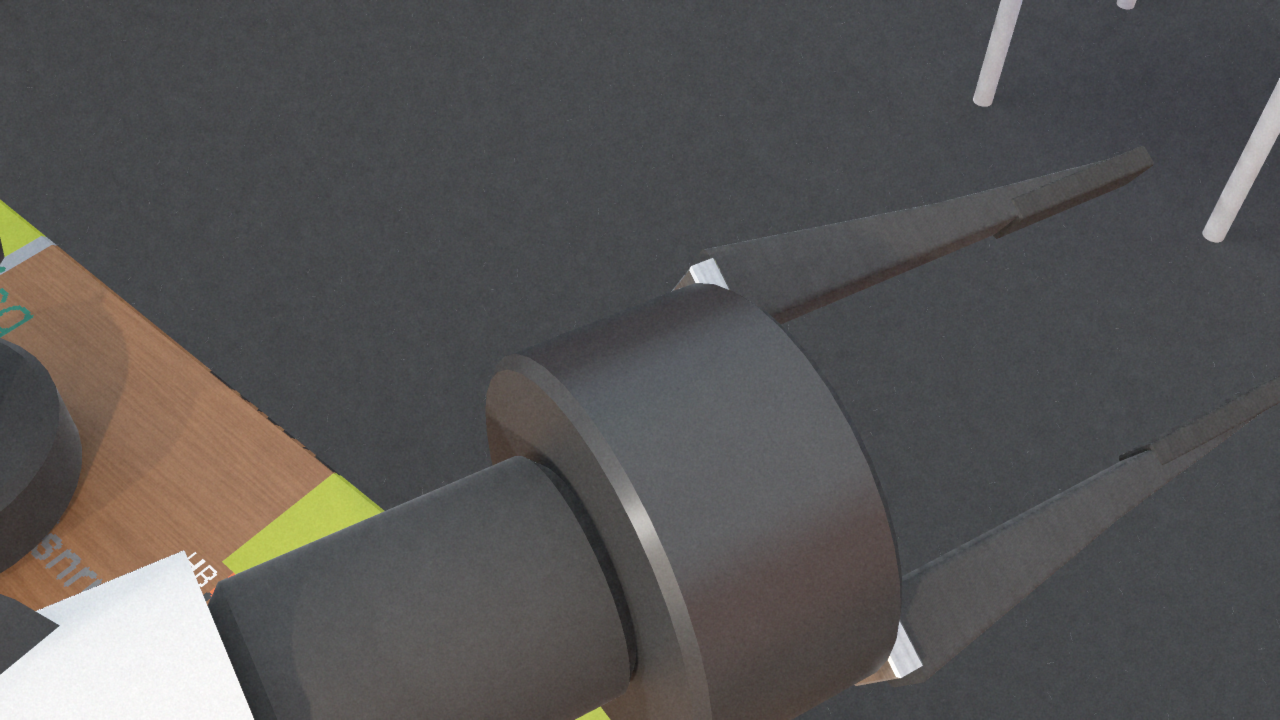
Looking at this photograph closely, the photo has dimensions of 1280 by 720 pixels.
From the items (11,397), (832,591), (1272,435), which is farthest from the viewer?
(1272,435)

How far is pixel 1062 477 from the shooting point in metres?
1.408

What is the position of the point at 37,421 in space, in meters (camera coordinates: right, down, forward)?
(-0.216, 0.022, 0.451)

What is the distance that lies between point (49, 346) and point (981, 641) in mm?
997

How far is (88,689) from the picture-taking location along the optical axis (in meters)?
0.177

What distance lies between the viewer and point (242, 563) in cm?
45.6

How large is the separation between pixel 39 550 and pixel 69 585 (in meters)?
0.021

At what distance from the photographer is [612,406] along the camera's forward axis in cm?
20.2

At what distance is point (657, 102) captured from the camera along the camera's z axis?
1.827 meters

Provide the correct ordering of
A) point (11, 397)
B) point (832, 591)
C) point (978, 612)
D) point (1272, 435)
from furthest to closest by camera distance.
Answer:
point (1272, 435) → point (11, 397) → point (978, 612) → point (832, 591)

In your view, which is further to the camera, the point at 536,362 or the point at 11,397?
the point at 11,397

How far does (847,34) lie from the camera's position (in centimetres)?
195.1

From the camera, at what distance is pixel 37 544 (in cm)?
45.4

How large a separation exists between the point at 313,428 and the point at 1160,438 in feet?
4.113

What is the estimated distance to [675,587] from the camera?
192mm

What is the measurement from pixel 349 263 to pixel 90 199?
372 mm

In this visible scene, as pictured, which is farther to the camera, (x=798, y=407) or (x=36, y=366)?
(x=36, y=366)

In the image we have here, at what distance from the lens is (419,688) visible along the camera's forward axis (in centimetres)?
19.4

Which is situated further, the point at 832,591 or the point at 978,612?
the point at 978,612

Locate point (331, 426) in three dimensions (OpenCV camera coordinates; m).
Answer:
(-0.349, 0.075, 1.425)

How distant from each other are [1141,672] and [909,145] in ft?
2.681

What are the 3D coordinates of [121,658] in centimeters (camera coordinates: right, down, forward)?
(-7.4, 4.3, 18.0)

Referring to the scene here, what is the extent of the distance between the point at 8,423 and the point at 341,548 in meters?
0.302
